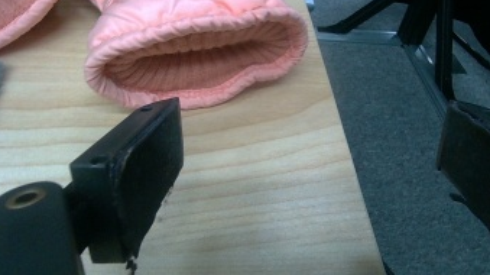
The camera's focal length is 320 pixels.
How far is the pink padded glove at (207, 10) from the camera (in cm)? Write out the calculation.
Physical size ≈ 8.0 cm
Opposite edges: (96, 26), (282, 0)
Size in pixels = √((282 - 96)² + (26 - 0)²) = 188 px
Distance from the camera = focal length × physical size / size in pixels = 320 × 8.0 / 188 = 13.6 cm
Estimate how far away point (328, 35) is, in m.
1.30
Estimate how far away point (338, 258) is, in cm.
11.9
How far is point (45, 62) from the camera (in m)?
0.17
